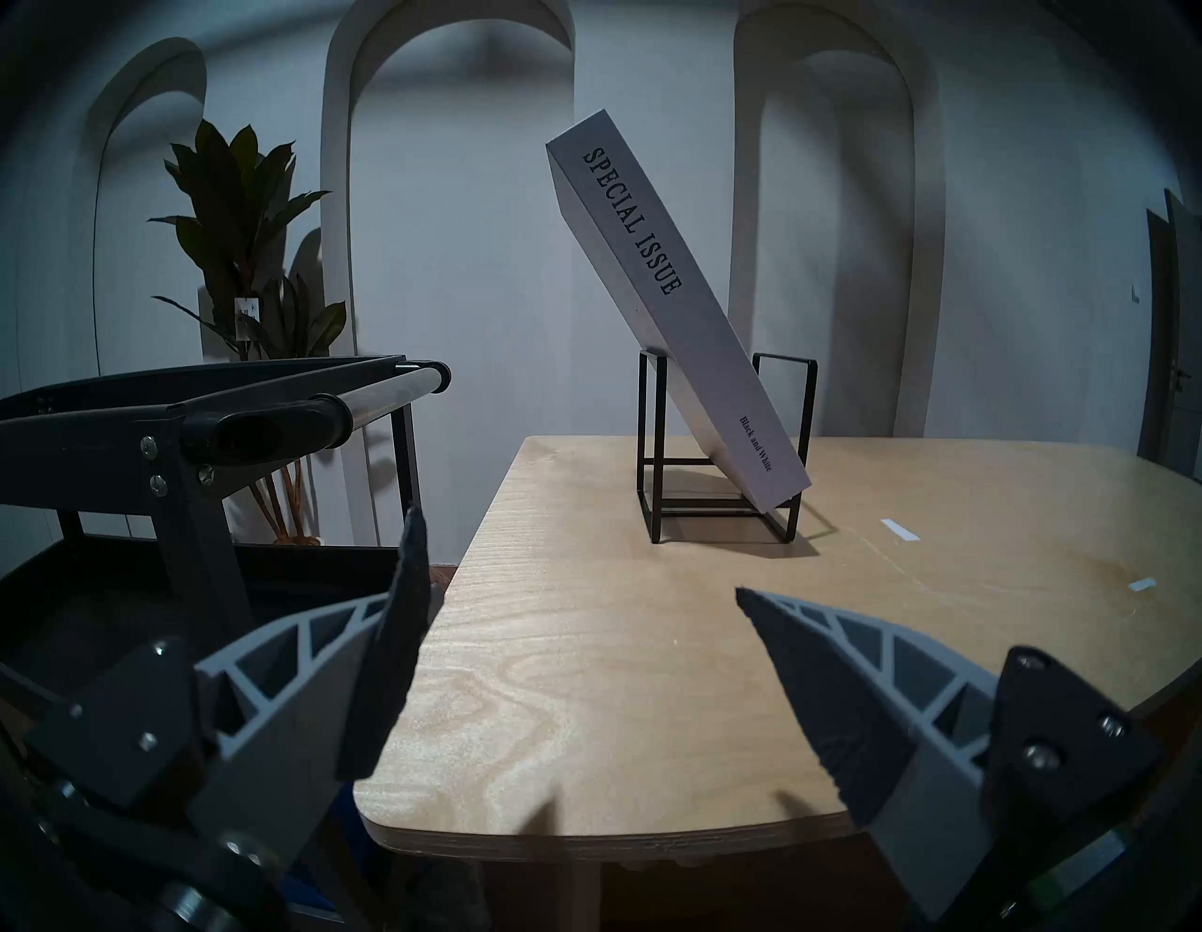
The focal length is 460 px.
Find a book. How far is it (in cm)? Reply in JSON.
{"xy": [620, 221], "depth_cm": 25.4}
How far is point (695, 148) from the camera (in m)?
1.304
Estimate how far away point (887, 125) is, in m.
1.452
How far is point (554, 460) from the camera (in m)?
0.574
